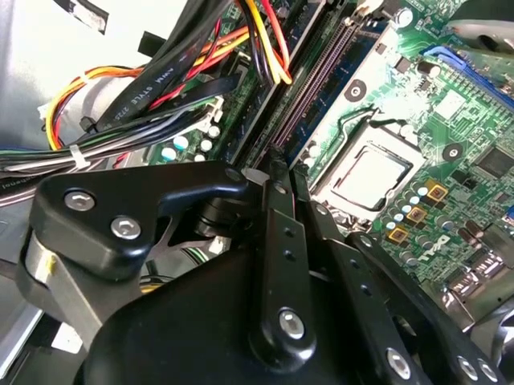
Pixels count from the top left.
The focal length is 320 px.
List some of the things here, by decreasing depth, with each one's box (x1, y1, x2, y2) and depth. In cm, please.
- green motherboard: [206, 0, 514, 285], 18.3 cm
- blue cable: [420, 46, 514, 112], 14.4 cm
- black cable bundle: [0, 74, 239, 180], 11.7 cm
- black cable bundle: [96, 0, 232, 132], 9.6 cm

